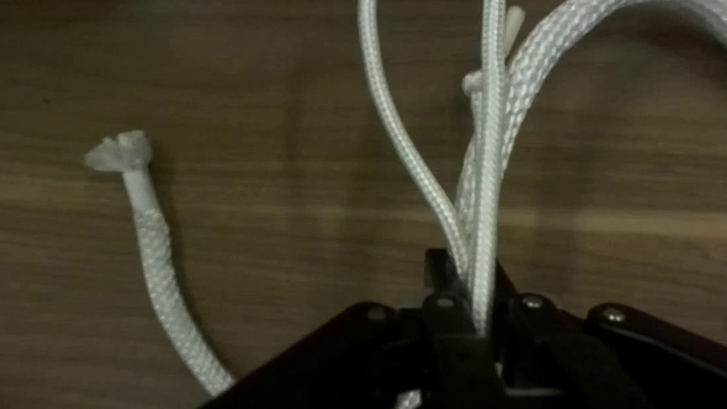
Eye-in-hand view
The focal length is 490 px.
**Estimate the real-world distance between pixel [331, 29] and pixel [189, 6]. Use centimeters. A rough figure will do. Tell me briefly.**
A string stretched from pixel [331, 29] to pixel [189, 6] would measure 7 cm.

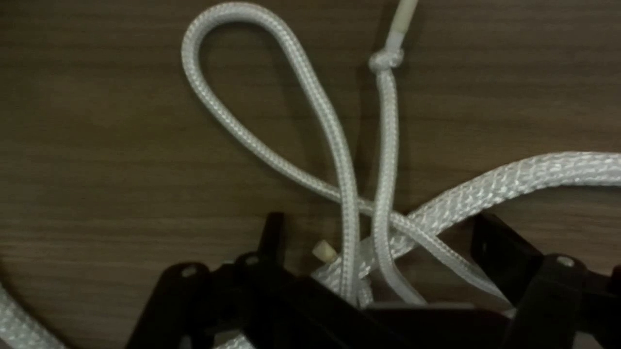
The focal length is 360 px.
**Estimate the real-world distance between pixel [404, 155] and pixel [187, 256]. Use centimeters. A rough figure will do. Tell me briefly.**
A string stretched from pixel [404, 155] to pixel [187, 256] would measure 11 cm.

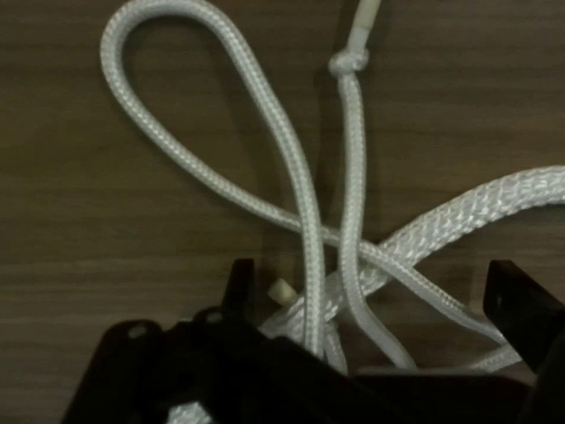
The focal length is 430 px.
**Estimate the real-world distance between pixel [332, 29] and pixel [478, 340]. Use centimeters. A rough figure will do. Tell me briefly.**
A string stretched from pixel [332, 29] to pixel [478, 340] would measure 14 cm.

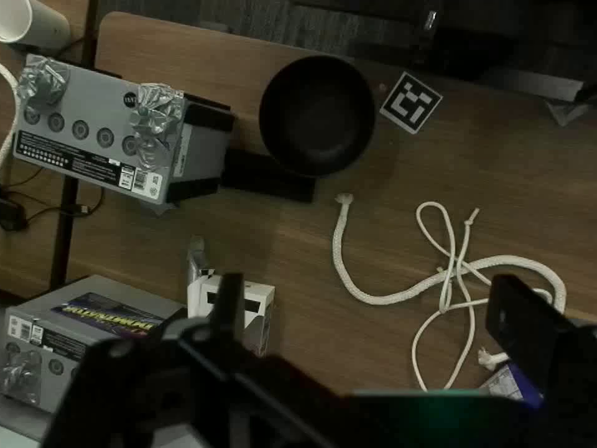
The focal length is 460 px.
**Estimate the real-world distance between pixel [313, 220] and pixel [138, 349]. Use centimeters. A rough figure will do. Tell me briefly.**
A string stretched from pixel [313, 220] to pixel [138, 349] would measure 65 cm.

